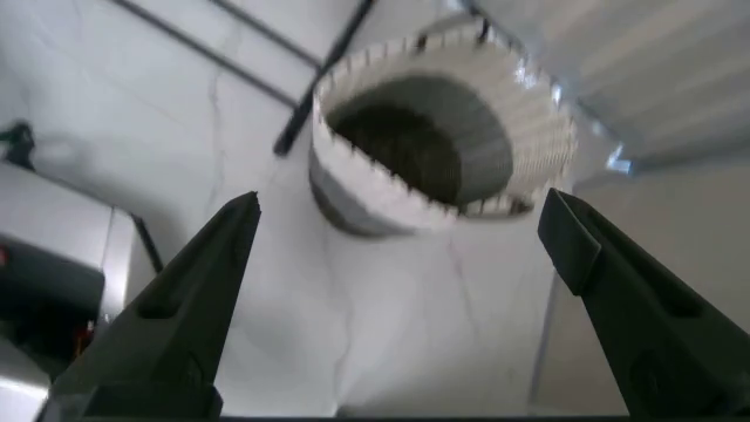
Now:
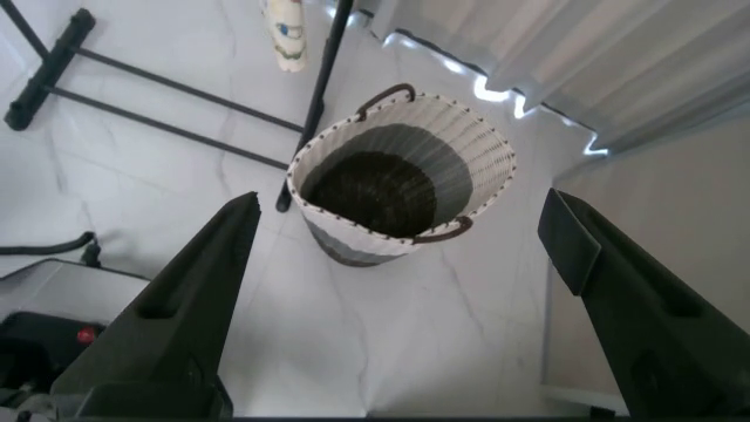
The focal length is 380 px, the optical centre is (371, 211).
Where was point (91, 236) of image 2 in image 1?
[26, 129]
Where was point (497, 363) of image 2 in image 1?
[486, 372]
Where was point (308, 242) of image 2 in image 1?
[304, 197]
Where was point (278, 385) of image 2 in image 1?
[240, 360]
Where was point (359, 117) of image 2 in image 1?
[416, 47]
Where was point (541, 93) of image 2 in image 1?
[580, 90]
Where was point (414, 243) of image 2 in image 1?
[457, 214]
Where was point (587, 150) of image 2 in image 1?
[611, 162]
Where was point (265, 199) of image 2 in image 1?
[262, 137]
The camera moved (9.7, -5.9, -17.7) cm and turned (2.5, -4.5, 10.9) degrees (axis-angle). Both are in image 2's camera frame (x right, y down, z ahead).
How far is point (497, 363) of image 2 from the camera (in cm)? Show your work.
Match in image 1: (486, 372)
Lens distortion: small
Without the rotation = (486, 372) rotated by (-2.5, 4.5, -10.9) degrees = (554, 368)
Parallax in x = 554 − 497 = 57 px
Pixels from centre = 554 − 371 = 183 px
Depth = (focal length × move right − pixels from centre × move ahead) ÷ parallax = (380 × 9.7 − 183 × (-17.7)) ÷ 57 = (3686 − (-3239.1)) ÷ 57 = 6925.1 ÷ 57 = 121.5 cm
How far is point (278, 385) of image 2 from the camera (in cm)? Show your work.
Match in image 1: (240, 360)
Lens distortion: small
Without the rotation = (240, 360) rotated by (-2.5, 4.5, -10.9) degrees = (302, 395)
Parallax in x = 302 − 278 = 24 px
Pixels from centre = 302 − 371 = -69 px
Depth = (focal length × move right − pixels from centre × move ahead) ÷ parallax = (380 × 9.7 − (-69) × (-17.7)) ÷ 24 = (3686 − 1221.3) ÷ 24 = 2464.7 ÷ 24 = 102.7 cm
